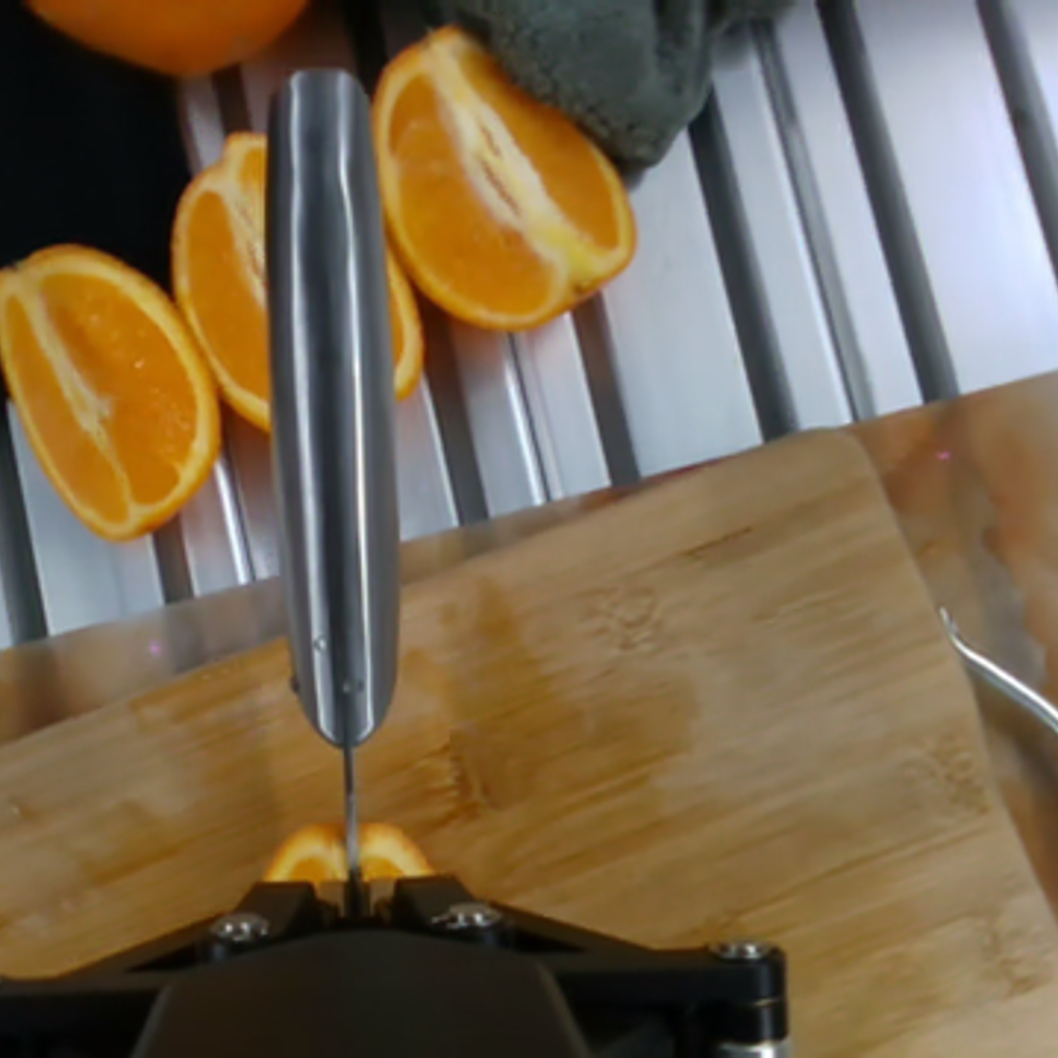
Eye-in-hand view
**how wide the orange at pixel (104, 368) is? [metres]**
I'd put it at 0.048 m.

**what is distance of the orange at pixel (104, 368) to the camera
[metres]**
Depth: 0.326 m.

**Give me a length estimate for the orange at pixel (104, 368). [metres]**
It comes to about 0.073 m.

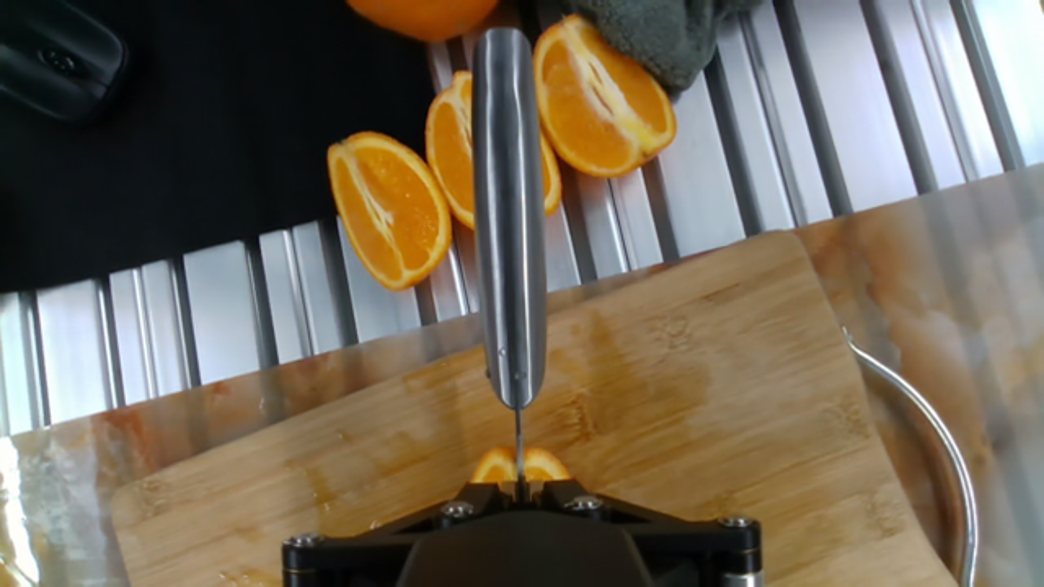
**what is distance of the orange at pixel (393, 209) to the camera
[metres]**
Depth: 0.335 m.

